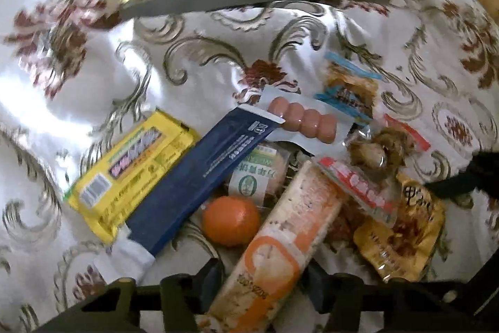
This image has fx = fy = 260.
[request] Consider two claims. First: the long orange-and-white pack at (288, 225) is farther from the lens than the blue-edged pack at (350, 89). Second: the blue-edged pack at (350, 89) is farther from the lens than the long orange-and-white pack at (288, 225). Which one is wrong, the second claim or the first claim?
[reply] The first claim
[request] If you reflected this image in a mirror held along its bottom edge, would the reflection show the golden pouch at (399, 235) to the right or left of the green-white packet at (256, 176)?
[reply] Right
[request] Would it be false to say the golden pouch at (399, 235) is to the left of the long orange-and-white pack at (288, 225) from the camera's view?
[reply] Yes
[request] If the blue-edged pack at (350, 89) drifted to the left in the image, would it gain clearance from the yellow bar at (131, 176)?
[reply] No
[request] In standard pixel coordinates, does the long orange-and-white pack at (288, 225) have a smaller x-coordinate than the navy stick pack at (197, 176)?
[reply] No
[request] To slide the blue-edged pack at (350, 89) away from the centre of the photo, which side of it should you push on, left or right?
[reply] Left
